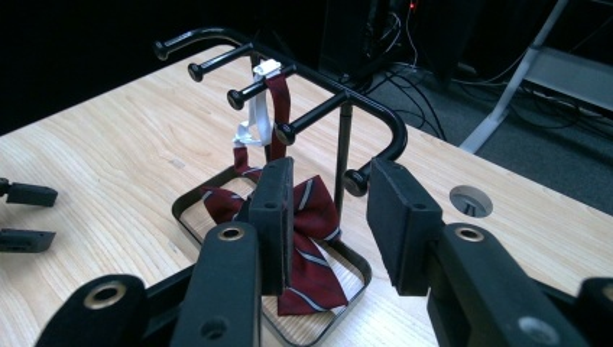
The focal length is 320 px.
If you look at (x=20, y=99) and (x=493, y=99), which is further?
(x=493, y=99)

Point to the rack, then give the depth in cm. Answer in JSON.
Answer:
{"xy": [340, 93], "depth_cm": 18.2}

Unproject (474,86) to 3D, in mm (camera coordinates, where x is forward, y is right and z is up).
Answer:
(1726, 933, 481)

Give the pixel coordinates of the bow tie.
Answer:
(311,217)

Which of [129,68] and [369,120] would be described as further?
[129,68]

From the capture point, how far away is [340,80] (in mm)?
1675

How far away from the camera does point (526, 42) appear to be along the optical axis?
59.15 inches

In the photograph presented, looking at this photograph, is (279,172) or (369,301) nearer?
(279,172)

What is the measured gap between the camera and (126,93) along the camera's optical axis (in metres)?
0.518

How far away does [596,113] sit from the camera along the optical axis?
5.043 ft

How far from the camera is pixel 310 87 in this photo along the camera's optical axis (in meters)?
0.537

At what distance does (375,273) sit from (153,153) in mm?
319

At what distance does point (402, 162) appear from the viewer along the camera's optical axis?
1.364 feet

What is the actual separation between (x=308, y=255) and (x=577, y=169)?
1566mm

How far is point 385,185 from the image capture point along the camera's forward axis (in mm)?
89

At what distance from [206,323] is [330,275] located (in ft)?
0.721

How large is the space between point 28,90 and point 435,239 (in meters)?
1.189

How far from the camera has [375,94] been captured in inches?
65.18

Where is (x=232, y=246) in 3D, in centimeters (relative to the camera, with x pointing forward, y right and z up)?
(6.6, -1.6, -1.5)
